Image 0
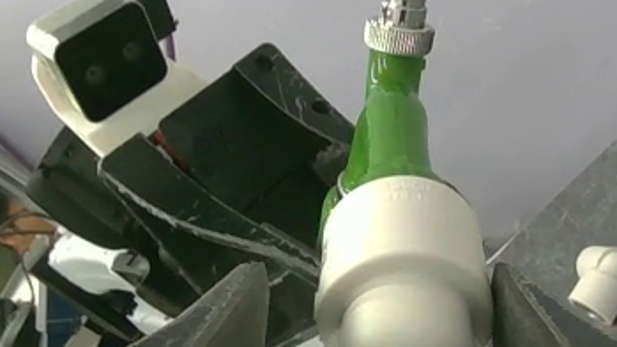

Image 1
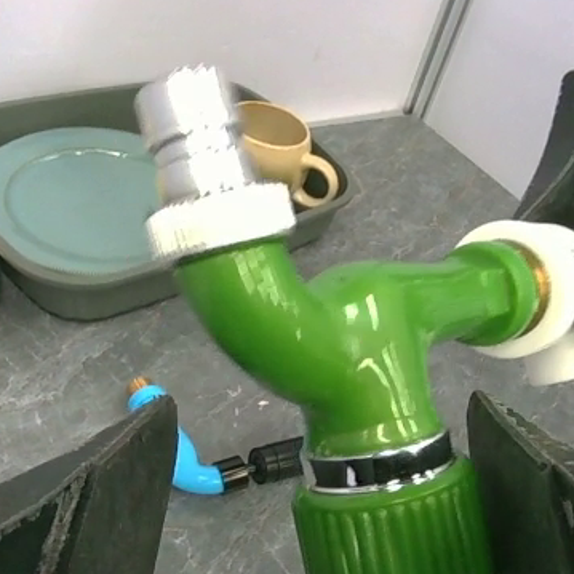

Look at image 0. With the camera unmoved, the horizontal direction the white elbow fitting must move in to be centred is left.
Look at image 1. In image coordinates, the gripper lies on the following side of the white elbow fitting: left.
